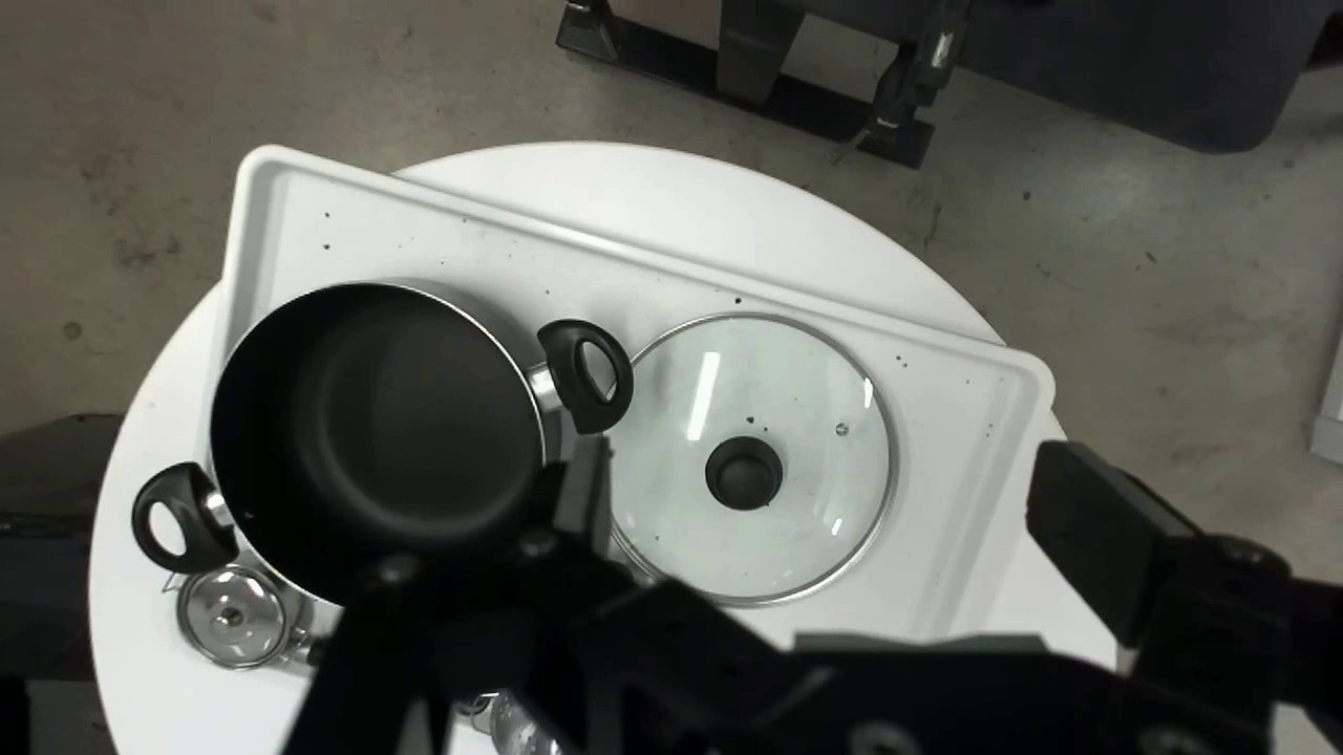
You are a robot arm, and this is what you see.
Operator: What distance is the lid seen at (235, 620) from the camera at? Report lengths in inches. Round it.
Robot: The image puts the lid seen at (235, 620) at a depth of 27 inches.
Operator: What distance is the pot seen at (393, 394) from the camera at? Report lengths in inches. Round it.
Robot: The image puts the pot seen at (393, 394) at a depth of 26 inches.
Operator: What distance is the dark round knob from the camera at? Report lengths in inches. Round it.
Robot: The image puts the dark round knob at a depth of 24 inches.
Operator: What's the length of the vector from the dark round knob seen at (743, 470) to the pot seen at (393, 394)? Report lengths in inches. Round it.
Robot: Taking depth into account, the dark round knob seen at (743, 470) and the pot seen at (393, 394) are 12 inches apart.
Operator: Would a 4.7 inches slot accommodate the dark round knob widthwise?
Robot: Yep.
